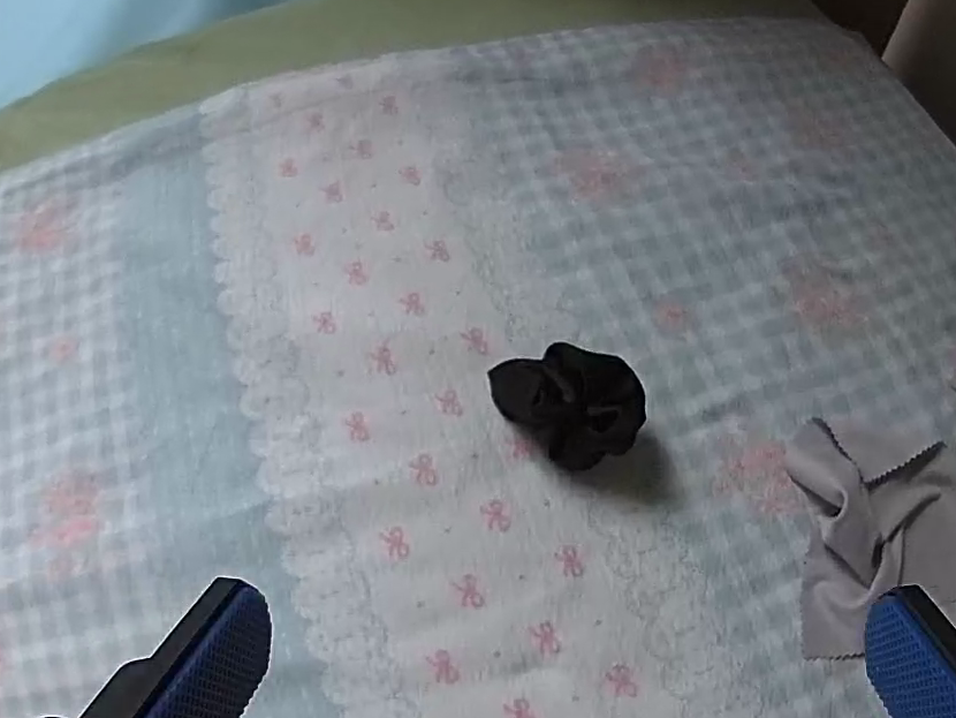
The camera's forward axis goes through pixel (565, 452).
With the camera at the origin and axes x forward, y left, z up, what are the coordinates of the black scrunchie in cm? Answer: (31.4, -0.4, -0.5)
